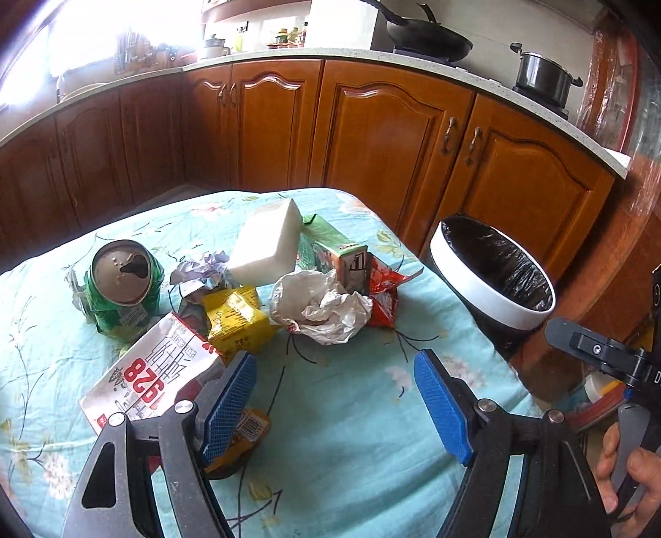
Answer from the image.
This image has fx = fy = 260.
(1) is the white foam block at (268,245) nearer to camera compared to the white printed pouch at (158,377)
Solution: No
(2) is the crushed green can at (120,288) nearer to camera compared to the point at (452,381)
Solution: No
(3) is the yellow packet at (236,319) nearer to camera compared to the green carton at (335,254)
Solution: Yes
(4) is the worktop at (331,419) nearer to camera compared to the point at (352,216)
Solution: Yes
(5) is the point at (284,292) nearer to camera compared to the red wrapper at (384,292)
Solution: Yes
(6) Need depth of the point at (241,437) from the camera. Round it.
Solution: 12 centimetres
